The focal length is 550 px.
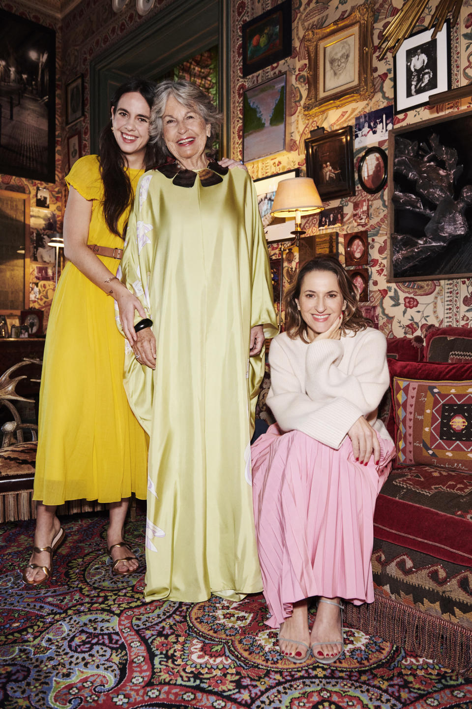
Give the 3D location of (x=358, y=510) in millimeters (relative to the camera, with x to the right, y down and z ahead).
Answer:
(360, 458, 1605)

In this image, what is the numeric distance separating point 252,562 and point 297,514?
26 centimetres

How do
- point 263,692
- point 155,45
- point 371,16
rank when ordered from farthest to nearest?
point 155,45 > point 371,16 > point 263,692

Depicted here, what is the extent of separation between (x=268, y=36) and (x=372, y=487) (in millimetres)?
2961

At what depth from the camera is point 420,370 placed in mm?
2035

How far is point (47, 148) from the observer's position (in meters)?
5.37

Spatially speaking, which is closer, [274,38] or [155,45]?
[274,38]

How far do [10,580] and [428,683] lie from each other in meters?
1.44

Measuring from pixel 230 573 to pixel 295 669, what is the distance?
0.39 metres

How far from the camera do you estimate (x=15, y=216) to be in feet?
16.8

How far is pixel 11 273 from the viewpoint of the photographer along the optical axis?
5.10m

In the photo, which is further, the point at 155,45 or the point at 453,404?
the point at 155,45

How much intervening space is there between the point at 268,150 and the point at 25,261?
9.35ft

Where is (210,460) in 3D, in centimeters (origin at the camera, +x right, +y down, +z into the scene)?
(-8, 34, 175)

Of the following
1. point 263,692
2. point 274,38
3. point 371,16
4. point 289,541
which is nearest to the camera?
point 263,692

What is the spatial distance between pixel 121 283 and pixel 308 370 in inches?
27.5

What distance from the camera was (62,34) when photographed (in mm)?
5453

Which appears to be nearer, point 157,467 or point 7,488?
point 157,467

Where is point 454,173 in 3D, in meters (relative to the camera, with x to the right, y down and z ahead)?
(1.00, -0.83, 2.50)

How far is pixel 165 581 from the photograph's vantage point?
5.62ft

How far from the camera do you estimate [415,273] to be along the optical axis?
267 cm

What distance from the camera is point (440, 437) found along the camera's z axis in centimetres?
188

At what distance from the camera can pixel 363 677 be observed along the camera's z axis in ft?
4.52
